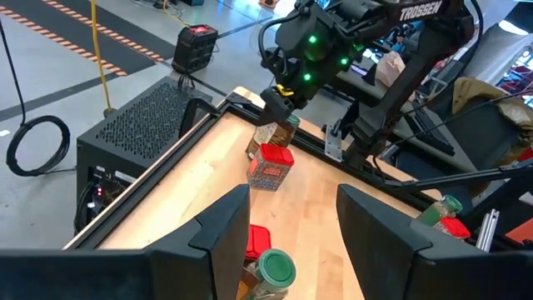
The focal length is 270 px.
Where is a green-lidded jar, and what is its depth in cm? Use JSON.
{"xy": [275, 267], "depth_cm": 28.9}
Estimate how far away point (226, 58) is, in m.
3.32
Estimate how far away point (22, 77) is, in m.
1.75
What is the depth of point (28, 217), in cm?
111.2
